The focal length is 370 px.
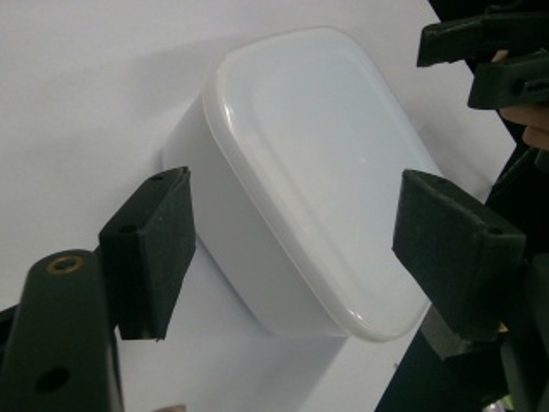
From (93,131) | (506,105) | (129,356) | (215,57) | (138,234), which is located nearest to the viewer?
(138,234)

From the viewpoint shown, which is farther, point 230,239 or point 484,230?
point 230,239

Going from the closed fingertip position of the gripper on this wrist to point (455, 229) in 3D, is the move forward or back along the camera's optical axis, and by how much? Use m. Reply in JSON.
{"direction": "back", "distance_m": 0.033}

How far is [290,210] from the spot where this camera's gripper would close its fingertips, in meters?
0.017

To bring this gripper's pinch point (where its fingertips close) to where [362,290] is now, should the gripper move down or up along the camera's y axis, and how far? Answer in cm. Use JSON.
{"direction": "down", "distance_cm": 3.4}

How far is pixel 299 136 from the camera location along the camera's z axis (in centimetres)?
13.8

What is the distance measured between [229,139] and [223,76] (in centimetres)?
2.2

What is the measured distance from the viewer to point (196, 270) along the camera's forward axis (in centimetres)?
16.6

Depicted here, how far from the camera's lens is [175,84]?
19.2cm

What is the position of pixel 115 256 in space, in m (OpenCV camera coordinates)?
(-0.026, 0.008, 0.061)

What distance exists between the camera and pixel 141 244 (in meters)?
0.061

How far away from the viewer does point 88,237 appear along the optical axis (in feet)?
0.468

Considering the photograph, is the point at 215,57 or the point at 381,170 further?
the point at 215,57

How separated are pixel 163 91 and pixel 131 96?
18 mm

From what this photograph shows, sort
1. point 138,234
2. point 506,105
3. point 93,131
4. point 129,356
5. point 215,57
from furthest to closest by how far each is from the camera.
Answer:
point 215,57, point 506,105, point 93,131, point 129,356, point 138,234

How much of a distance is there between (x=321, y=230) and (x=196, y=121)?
0.059 metres

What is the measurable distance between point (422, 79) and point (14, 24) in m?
0.354

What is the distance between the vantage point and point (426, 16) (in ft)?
1.487

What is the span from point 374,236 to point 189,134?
0.081m

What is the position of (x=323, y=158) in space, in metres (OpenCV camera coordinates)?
(0.019, -0.018, 0.142)

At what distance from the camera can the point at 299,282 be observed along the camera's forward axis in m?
0.135

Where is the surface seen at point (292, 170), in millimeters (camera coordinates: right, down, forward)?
(6, -12, 130)

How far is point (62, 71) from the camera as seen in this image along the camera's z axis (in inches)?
6.22

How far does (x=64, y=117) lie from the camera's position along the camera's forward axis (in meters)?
0.152

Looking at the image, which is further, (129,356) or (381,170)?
(381,170)

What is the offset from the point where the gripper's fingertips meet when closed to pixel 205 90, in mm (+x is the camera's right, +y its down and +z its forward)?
(-27, -34, 17)

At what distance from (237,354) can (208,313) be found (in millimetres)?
23
